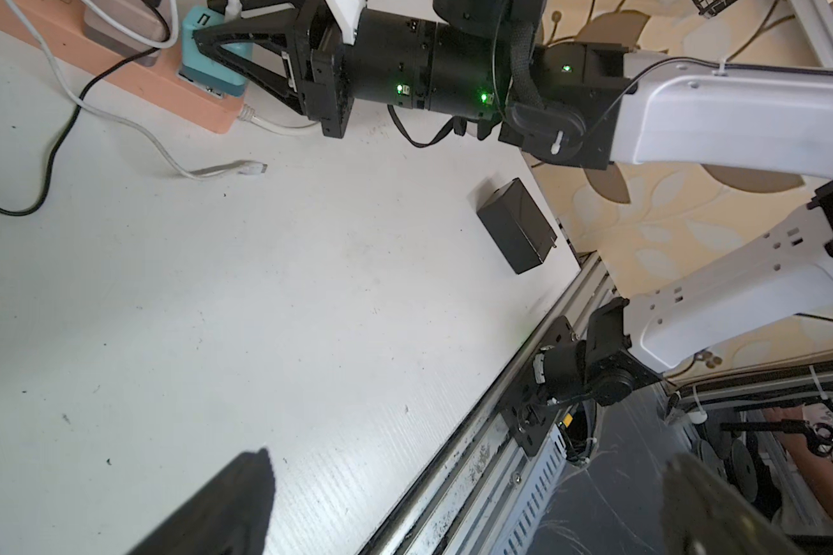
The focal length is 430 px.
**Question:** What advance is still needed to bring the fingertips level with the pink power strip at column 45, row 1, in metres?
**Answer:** 0.244 m.

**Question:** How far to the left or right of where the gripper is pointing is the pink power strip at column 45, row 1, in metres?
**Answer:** 0.269 m left.

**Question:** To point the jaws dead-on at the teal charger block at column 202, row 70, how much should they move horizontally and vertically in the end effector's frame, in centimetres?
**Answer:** 19.6 cm left, 4.5 cm up.

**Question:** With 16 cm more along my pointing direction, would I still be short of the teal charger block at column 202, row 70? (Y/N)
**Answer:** Y.

